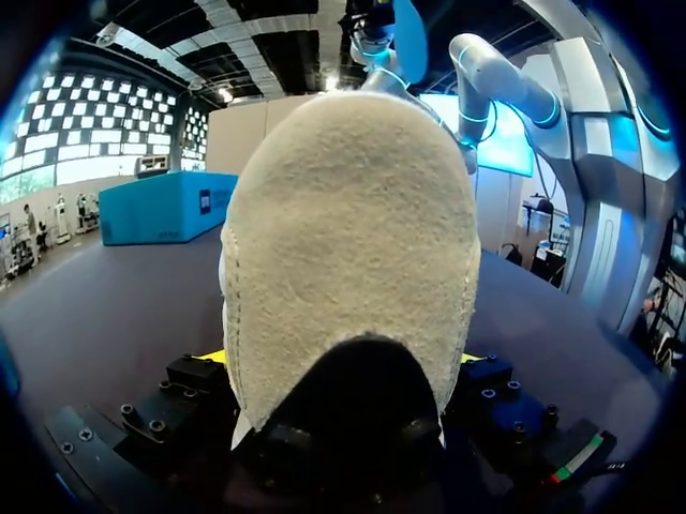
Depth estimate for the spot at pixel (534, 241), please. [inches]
81.2 inches.
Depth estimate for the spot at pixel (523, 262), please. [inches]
85.4 inches.
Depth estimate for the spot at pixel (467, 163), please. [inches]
23.6 inches.
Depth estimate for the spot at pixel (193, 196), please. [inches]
14.9 inches.
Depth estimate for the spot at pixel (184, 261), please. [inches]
10.9 inches.
